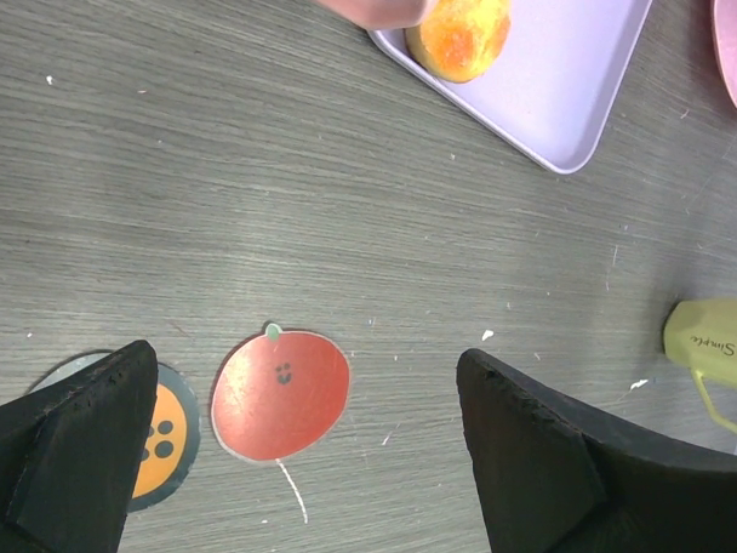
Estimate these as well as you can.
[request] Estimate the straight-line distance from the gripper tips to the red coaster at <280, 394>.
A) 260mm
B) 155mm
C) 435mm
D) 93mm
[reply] B
